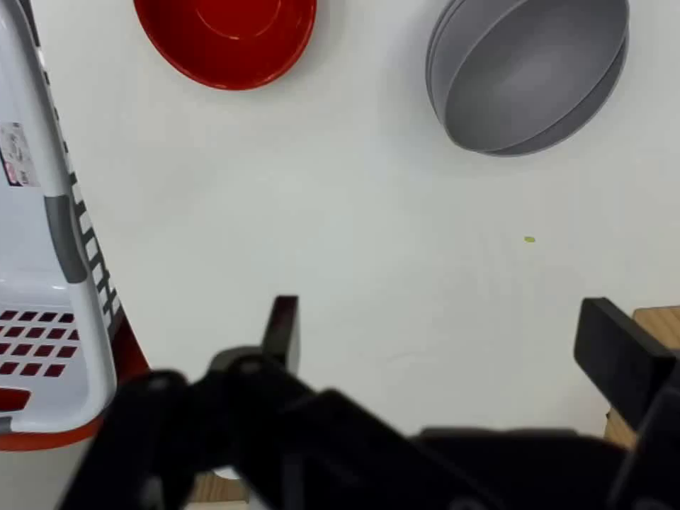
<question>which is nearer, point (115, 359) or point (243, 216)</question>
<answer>point (243, 216)</answer>
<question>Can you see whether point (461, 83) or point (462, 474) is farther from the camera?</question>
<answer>point (461, 83)</answer>
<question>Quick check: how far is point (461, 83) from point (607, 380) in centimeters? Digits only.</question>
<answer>40.2</answer>
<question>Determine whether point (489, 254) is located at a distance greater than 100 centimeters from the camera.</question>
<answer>no</answer>
